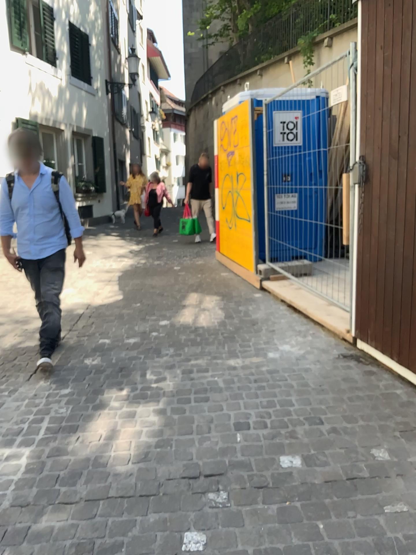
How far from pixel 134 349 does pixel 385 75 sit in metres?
2.56

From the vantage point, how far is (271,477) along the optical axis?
6.74ft

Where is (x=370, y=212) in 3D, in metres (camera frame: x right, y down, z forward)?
(1.01, -0.40, 2.94)

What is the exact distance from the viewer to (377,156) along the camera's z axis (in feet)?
9.33

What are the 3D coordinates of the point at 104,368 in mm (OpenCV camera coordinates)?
(-746, 659, 3330)

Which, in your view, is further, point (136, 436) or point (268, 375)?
point (268, 375)

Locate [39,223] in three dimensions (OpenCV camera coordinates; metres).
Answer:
(-1.24, -0.38, 3.42)

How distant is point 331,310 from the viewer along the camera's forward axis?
163 inches

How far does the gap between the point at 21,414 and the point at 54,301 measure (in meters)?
0.97

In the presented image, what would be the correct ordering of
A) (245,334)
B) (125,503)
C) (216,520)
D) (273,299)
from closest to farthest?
(216,520) < (125,503) < (245,334) < (273,299)

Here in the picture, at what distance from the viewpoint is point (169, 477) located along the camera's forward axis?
2090 millimetres

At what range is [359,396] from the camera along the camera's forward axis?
2.73 metres

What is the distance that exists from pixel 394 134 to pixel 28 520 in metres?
2.63

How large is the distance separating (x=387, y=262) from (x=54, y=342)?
2.40 m

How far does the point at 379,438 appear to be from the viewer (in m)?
2.31

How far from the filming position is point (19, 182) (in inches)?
134

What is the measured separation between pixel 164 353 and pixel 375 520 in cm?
205

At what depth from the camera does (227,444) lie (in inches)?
91.2

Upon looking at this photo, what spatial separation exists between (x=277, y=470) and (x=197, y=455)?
389 mm

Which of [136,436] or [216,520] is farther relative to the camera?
[136,436]

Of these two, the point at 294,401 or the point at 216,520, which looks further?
the point at 294,401

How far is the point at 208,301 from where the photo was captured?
16.3ft

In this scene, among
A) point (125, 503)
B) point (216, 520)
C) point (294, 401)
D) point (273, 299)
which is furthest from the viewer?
point (273, 299)
